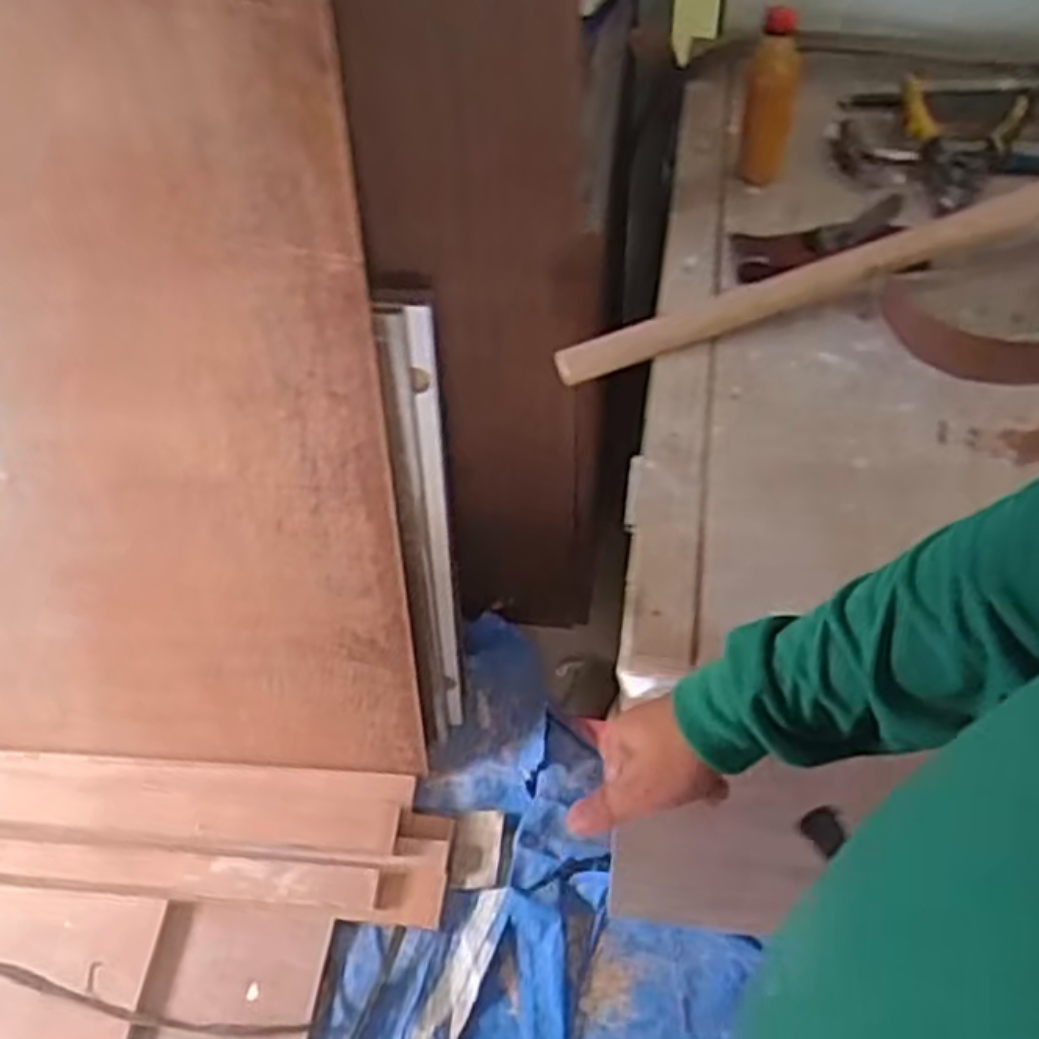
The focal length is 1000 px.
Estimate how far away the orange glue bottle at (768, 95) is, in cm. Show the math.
Edge pixels: (781, 5), (761, 187)
Actual span: about 18.7 cm
Span in pixels = sqrt((781 - 761)^2 + (187 - 5)^2) = 183 px
Depth = focal length * actual span / span in pixels = 1000 * 18.7 / 183 = 102.2 cm
